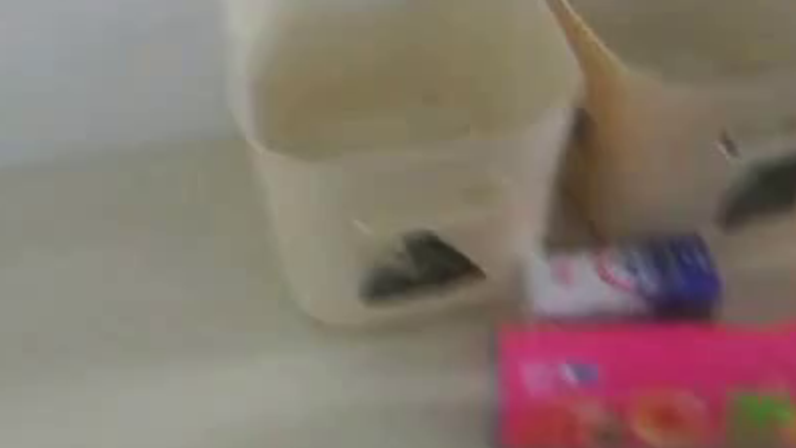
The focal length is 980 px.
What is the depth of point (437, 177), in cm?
48.6
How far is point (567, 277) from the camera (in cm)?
53.9
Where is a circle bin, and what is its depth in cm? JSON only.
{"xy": [407, 81], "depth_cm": 72.3}
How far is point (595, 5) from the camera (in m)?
0.707
